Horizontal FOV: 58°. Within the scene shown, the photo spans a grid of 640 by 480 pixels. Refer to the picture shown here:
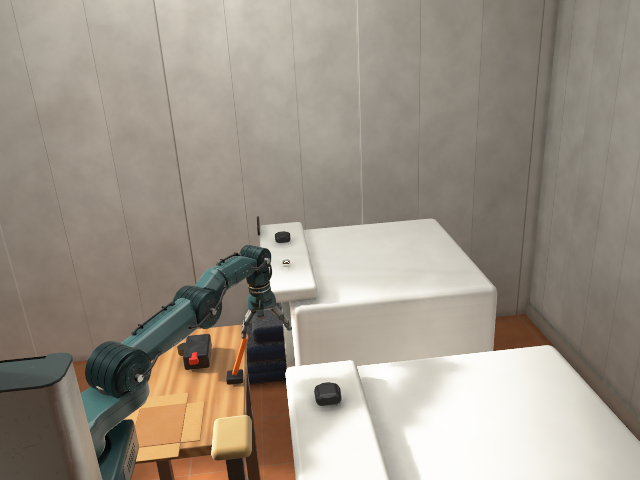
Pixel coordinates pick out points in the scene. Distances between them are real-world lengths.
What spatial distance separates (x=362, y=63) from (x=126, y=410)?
2.059 meters

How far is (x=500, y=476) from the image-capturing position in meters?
1.130

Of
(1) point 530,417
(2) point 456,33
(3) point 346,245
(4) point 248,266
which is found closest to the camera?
(1) point 530,417

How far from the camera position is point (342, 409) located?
126.6 cm

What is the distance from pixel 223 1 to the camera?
2.549 m

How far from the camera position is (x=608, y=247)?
2.494 meters

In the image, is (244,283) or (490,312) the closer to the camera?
(490,312)

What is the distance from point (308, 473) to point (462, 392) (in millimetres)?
467

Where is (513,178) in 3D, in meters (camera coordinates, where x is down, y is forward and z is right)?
(-0.325, 3.022, 1.021)

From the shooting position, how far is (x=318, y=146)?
111.83 inches

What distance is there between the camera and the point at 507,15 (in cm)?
271.0

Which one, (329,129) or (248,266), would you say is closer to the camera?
(248,266)

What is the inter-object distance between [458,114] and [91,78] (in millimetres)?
1754

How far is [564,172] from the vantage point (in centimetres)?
280.3

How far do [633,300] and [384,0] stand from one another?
1.694 meters

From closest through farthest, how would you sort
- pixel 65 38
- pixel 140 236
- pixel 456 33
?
pixel 65 38 → pixel 456 33 → pixel 140 236

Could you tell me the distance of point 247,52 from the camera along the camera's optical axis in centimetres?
264.0

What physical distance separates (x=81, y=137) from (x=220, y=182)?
0.676 metres

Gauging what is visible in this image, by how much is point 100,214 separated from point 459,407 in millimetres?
2136

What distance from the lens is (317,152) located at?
2.851 m

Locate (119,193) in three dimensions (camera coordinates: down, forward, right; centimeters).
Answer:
(-22.9, 281.5, -98.6)

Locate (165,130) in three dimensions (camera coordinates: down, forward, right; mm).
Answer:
(-522, 2728, -736)
